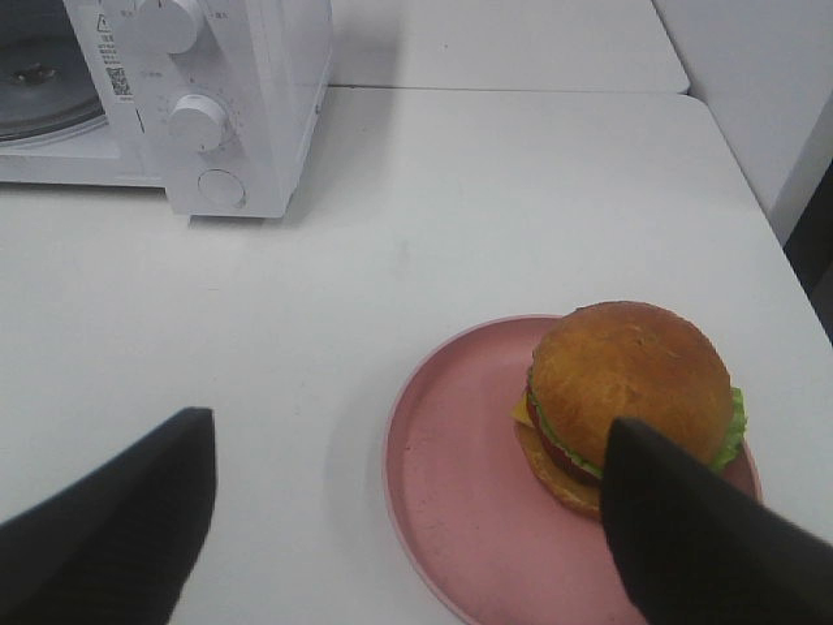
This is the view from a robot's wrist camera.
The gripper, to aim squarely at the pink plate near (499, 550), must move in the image down.
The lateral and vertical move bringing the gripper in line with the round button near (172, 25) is 143mm left and 80mm up.
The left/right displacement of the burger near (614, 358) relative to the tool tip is 100mm right.
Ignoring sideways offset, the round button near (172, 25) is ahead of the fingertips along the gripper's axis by 334mm.
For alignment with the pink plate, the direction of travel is right.
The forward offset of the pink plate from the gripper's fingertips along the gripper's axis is 169mm.
